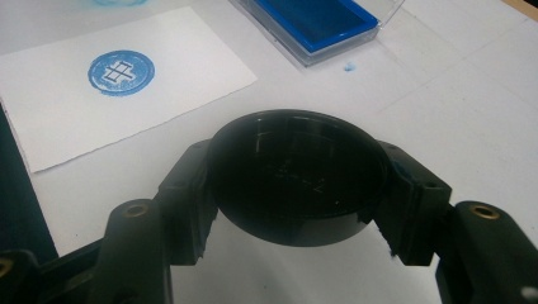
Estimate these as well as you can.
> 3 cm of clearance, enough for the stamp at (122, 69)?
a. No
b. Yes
a.
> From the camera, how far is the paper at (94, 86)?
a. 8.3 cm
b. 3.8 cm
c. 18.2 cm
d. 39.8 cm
c.
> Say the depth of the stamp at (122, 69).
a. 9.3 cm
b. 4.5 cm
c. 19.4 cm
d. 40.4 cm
c.
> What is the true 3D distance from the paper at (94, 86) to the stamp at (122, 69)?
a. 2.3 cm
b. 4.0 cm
a.
